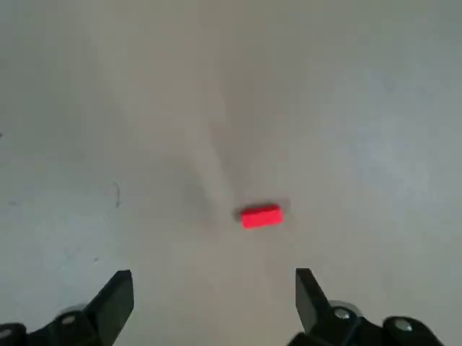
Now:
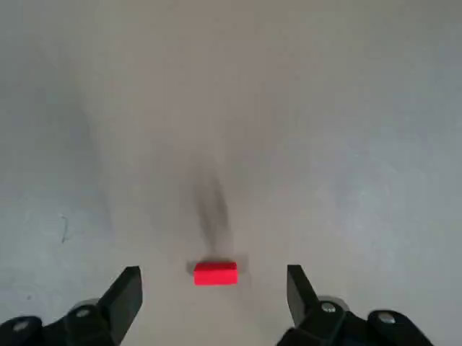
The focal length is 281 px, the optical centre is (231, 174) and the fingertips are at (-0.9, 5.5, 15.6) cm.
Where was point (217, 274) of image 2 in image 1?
[263, 215]
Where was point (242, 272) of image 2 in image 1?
[286, 213]
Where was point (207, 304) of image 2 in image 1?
[256, 246]
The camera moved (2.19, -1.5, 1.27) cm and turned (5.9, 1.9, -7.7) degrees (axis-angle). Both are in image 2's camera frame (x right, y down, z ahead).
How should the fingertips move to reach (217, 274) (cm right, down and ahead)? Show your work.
In image 1: (263, 215)
Lens distortion: small
With the camera's turn undone = (263, 215) rotated by (-5.9, -1.9, 7.7) degrees = (246, 248)
Disparity in x = 246 - 217 = 29 px
Pixels from centre = 246 - 231 = 15 px
Depth = (focal length * move right - pixels from centre * move ahead) / disparity = (281 * 2.19 - 15 * 1.27) / 29 = (615.39 - 19.05) / 29 = 596.34 / 29 = 20.6 cm
Right of the camera = (x - centre x) * depth / focal length = (217 - 231) * 20.6 / 281 = -1.0 cm
Down from the camera = (y - centre y) * depth / focal length = (274 - 174) * 20.6 / 281 = 7.3 cm
Offset = (right, down, depth) - fingertips = (-1.0, 7.3, 20.6) - (-0.9, 5.5, 15.6) = (-0.1, 1.8, 5.0) cm
Is that point where the fingertips would close? no
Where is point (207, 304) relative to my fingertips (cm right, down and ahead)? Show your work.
In image 1: (256, 246)
Lens distortion: small
With the camera's turn undone = (256, 246) rotated by (-5.9, -1.9, 7.7) degrees = (235, 280)
Disparity in x = 235 - 207 = 28 px
Pixels from centre = 235 - 231 = 4 px
Depth = (focal length * move right - pixels from centre * move ahead) / disparity = (281 * 2.19 - 4 * 1.27) / 28 = (615.39 - 5.08) / 28 = 610.31 / 28 = 21.8 cm
Right of the camera = (x - centre x) * depth / focal length = (207 - 231) * 21.8 / 281 = -1.9 cm
Down from the camera = (y - centre y) * depth / focal length = (304 - 174) * 21.8 / 281 = 10.1 cm
Offset = (right, down, depth) - fingertips = (-1.9, 10.1, 21.8) - (-0.9, 5.5, 15.6) = (-1.0, 4.6, 6.2) cm
Is that point where the fingertips would close? no
